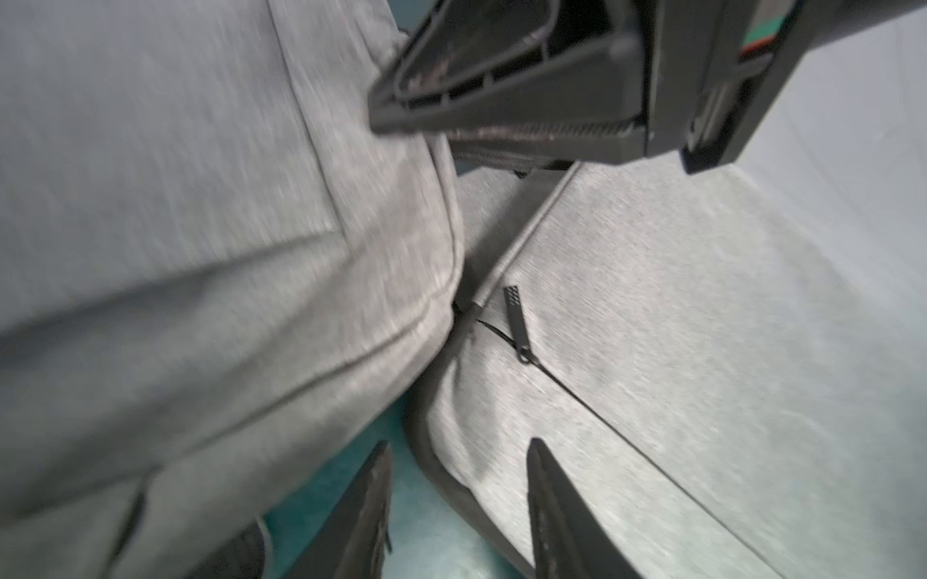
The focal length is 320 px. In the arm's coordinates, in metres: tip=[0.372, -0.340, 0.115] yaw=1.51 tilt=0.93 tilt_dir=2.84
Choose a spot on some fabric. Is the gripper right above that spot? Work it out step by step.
Fabric: at (233, 250)
Where the gripper would land: (429, 458)
Offset right in the picture ≈ -0.068 m
Offset up in the picture ≈ 0.052 m
Picture right, in the arm's axes = (cos(yaw), sin(yaw)) = (cos(1.51), sin(1.51)) = (0.061, 0.998)
Picture up, in the arm's axes = (-sin(yaw), cos(yaw)) = (-0.998, 0.061)
Move = offset right × picture right + offset up × picture up = -0.068 × (0.061, 0.998) + 0.052 × (-0.998, 0.061) = (-0.056, -0.065) m
New position = tip + move = (0.372, -0.340) + (-0.056, -0.065) = (0.316, -0.405) m
Length of the move = √((-0.056)² + (-0.065)²) = 0.086 m
Lined up (within 0.02 m)? 0.086 ≥ 0.02, so no
